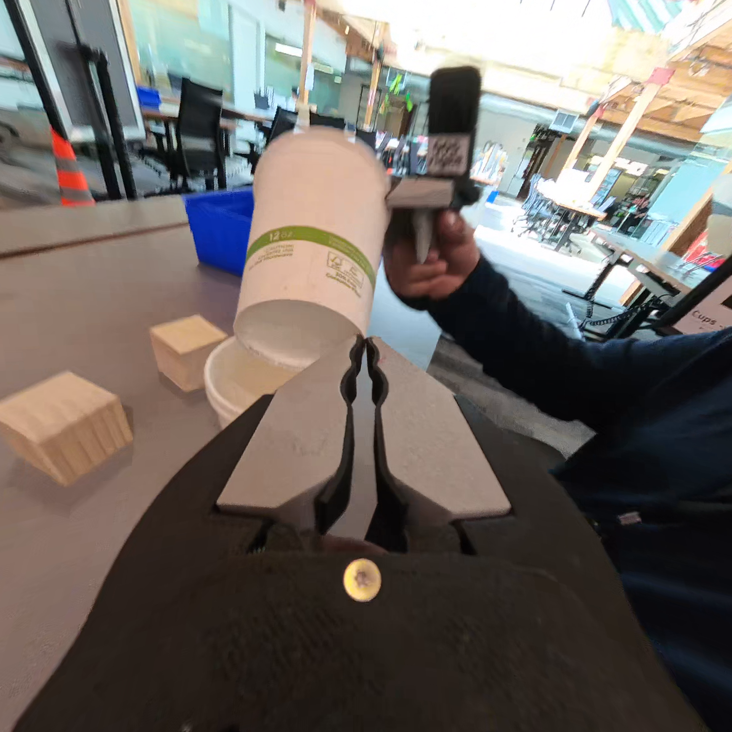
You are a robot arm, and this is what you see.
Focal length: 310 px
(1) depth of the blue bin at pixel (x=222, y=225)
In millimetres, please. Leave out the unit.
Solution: 478
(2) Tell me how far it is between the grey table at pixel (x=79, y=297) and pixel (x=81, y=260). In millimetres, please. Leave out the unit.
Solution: 114
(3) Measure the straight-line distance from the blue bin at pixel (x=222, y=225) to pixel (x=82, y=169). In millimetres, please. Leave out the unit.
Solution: 4238
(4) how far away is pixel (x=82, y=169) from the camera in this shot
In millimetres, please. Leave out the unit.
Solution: 3180
